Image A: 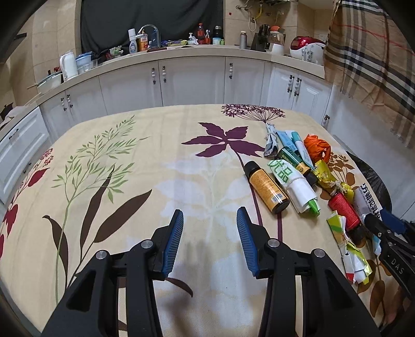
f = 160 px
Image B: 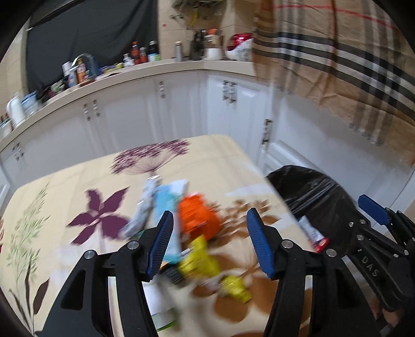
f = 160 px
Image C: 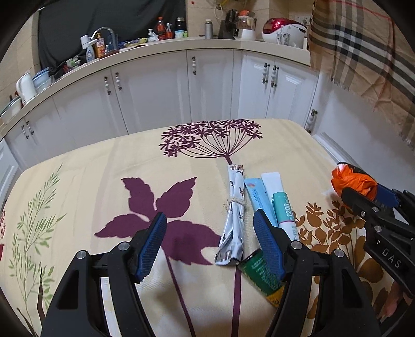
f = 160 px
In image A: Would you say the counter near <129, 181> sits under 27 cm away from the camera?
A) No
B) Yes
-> B
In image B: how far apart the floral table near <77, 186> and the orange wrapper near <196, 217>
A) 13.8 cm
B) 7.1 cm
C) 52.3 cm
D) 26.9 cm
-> D
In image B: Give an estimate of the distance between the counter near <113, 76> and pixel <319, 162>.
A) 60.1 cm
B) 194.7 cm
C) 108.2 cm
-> C
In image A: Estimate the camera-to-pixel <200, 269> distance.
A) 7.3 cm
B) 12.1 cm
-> B
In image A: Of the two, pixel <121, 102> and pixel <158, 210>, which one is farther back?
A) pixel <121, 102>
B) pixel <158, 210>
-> A
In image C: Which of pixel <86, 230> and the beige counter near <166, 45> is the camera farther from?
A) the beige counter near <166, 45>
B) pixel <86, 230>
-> A
